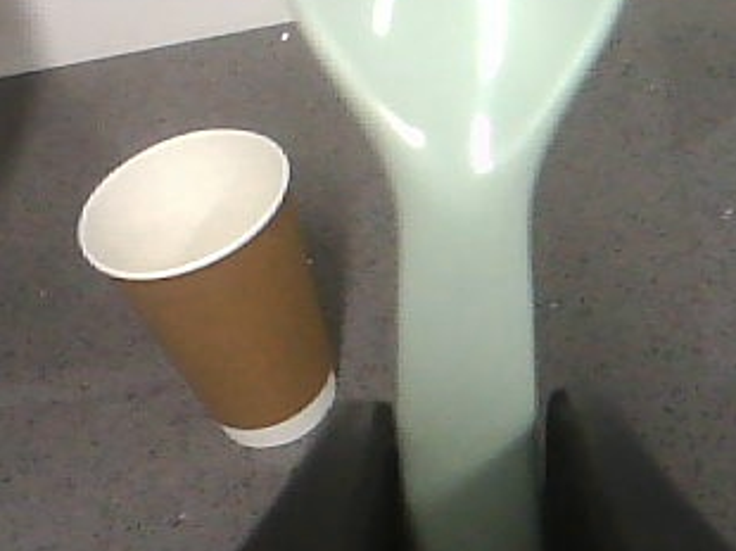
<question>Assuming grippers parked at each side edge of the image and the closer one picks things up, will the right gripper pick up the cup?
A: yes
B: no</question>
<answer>B</answer>
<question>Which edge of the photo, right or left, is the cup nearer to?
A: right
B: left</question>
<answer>B</answer>
